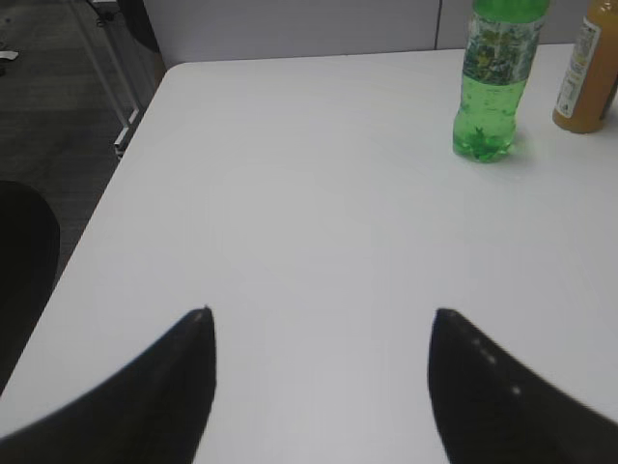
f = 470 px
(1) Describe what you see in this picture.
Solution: A mostly empty white table has a green bottle and a brown container near its far edge, with two dark gripper fingers at the bottom of the view.
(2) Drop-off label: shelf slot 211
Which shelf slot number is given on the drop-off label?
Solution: The drop-off label gives shelf slot 211.
(3) please estimate depth for pixel x=439, y=305
Give it in cm.
Solution: 35.8
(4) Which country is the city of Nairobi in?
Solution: Nairobi is in Kenya.
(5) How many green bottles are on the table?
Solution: There is one green bottle on the table.
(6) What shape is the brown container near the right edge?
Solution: Roughly cylindrical
(7) If I'm looking through this camera, how far away is the sprite at x=493, y=86 (cm)?
Solution: 40.4
